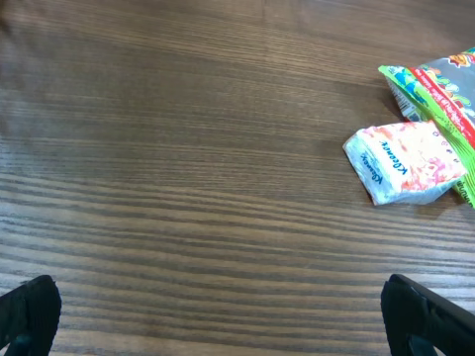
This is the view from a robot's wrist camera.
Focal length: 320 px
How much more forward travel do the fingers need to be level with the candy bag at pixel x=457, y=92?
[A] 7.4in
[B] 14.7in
[A] 7.4in
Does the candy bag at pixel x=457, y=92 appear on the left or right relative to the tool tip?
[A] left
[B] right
[B] right
